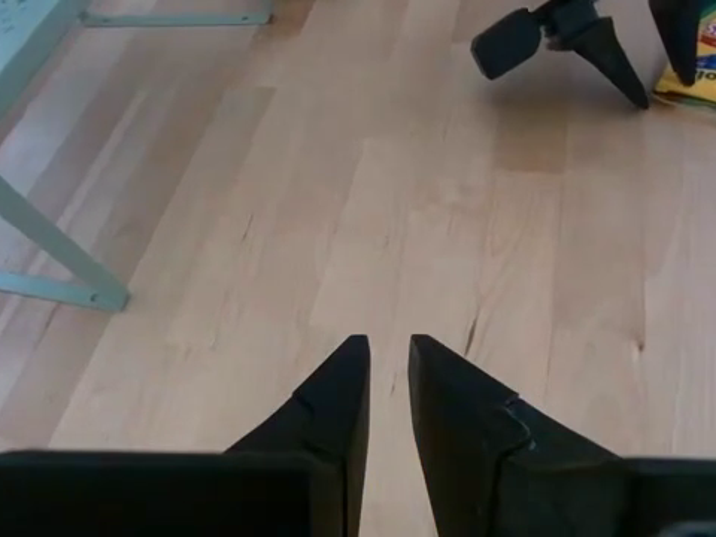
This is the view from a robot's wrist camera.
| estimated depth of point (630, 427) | 0.24 meters |
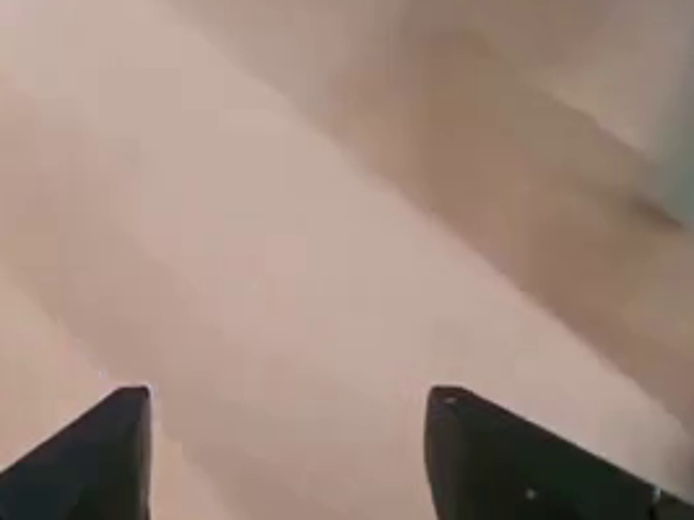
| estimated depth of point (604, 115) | 0.24 meters |
